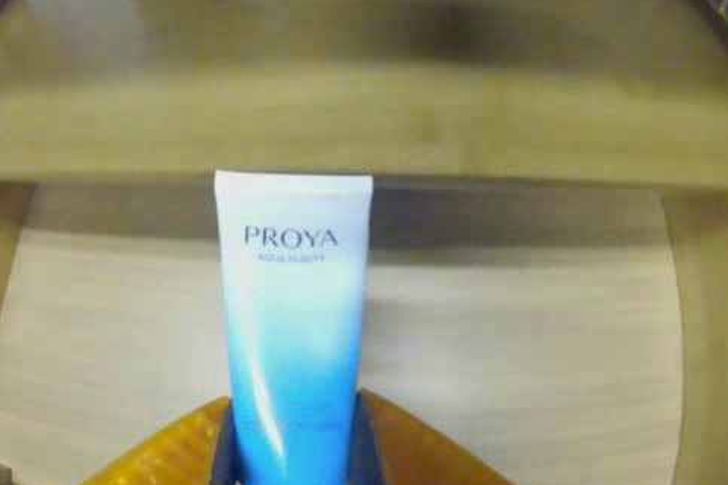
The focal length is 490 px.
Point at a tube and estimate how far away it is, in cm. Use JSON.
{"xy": [292, 219], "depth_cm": 11.4}
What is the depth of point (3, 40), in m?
0.284
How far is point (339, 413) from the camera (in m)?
0.120
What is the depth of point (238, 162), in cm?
20.4
